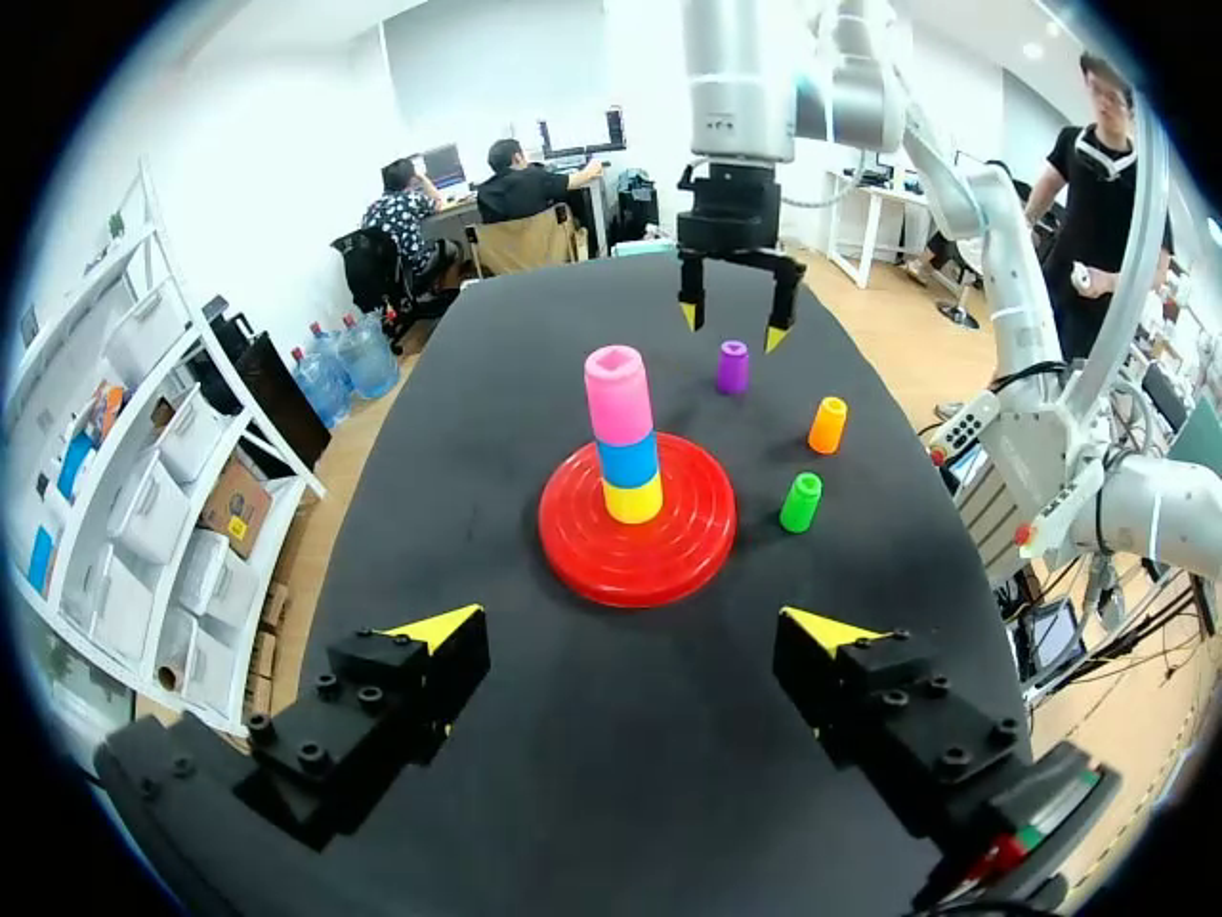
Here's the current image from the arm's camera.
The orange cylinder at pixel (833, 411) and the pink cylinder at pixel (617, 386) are 22.9 cm apart.
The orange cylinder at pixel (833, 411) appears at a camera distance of 34.5 cm.
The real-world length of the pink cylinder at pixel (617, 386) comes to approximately 6.4 cm.
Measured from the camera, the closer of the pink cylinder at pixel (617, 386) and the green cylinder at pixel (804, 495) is the pink cylinder.
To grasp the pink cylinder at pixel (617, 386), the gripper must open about 3.6 cm.
